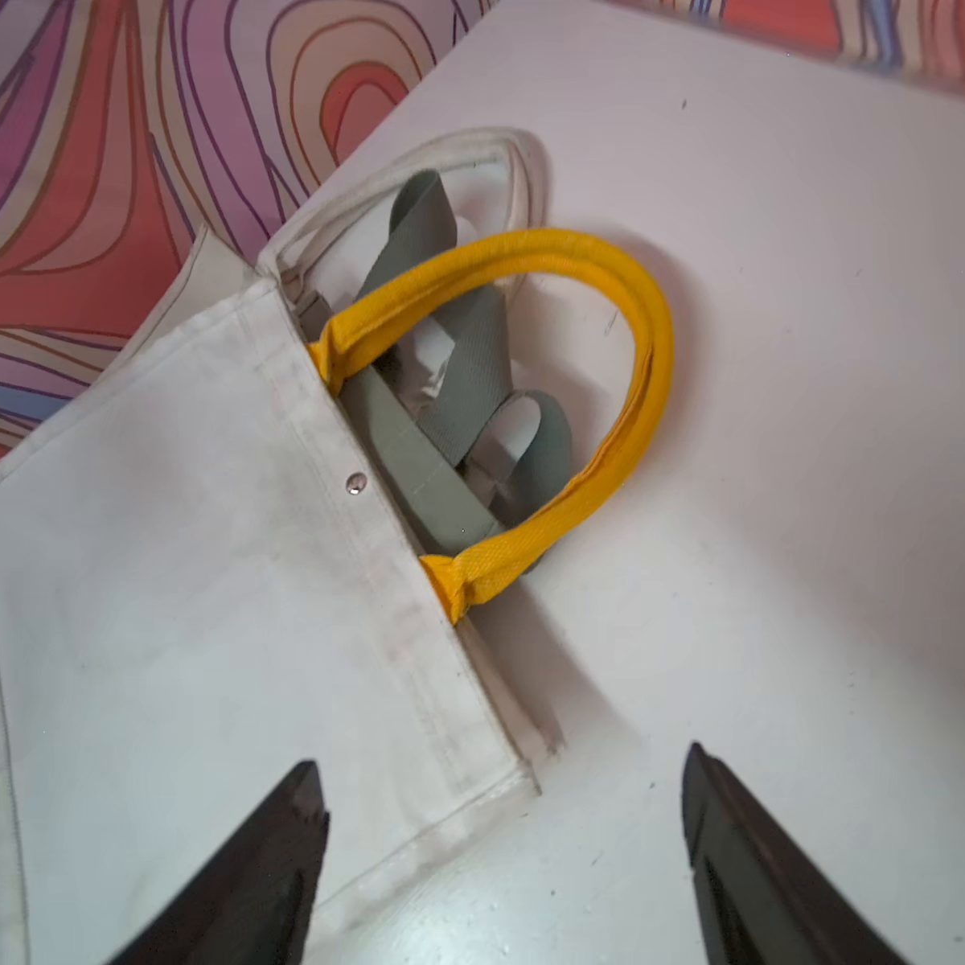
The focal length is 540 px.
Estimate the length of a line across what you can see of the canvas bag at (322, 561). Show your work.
Physical span: about 26.1 cm
Edges: (300, 338), (359, 914)
Span in pixels = sqrt((359 - 300)^2 + (914 - 338)^2) = 579 px
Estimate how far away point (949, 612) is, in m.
0.218
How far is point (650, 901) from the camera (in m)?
0.216
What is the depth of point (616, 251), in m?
0.298
